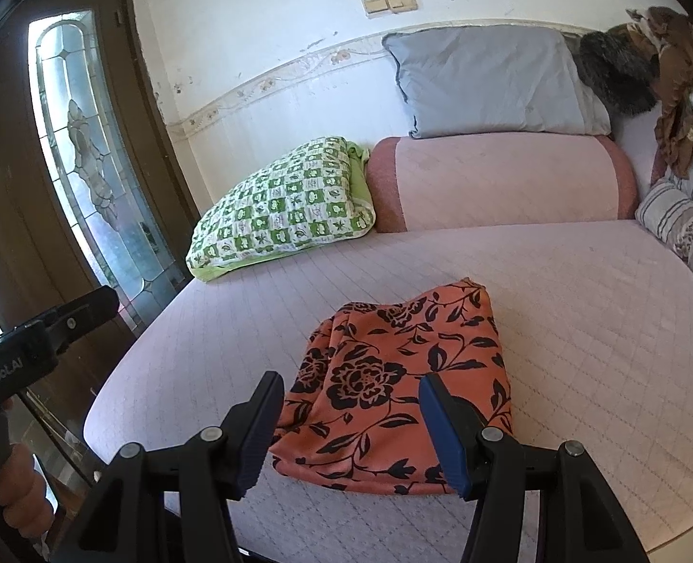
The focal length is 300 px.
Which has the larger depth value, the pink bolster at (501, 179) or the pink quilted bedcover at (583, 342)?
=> The pink bolster, by depth.
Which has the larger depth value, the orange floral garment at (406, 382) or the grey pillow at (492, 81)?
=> The grey pillow, by depth.
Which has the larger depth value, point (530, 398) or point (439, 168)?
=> Point (439, 168), by depth.
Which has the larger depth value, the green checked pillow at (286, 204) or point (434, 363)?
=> The green checked pillow at (286, 204), by depth.
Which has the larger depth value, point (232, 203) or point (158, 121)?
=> Point (158, 121), by depth.
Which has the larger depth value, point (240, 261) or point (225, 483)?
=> Point (240, 261), by depth.
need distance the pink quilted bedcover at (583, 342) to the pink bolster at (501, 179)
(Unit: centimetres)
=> 47.5 centimeters or so.
